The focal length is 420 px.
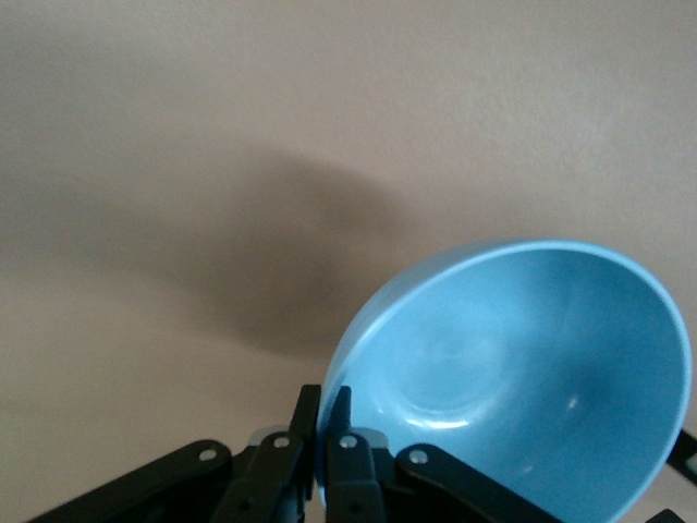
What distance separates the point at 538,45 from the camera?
24.2 cm

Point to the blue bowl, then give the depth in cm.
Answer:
(523, 371), 16.9 cm

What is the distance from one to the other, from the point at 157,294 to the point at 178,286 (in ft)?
0.052

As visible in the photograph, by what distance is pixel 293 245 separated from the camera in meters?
0.278

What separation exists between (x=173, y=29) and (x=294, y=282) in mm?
163

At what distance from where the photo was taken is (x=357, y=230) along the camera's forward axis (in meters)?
0.277

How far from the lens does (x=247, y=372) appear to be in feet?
1.025

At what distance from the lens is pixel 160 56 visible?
231 millimetres

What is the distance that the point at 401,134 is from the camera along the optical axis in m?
0.256

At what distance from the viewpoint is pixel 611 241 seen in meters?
0.293

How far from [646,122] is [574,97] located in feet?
0.172

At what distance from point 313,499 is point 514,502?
0.203m

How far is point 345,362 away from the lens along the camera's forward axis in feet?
0.388

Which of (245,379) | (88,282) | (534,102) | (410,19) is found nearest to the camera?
(410,19)

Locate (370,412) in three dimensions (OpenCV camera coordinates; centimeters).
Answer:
(0.8, 5.8, 16.8)

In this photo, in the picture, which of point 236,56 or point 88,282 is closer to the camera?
point 236,56

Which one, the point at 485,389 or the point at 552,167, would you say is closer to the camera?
the point at 485,389

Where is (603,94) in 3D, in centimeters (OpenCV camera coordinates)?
(15.4, -10.5, 25.5)
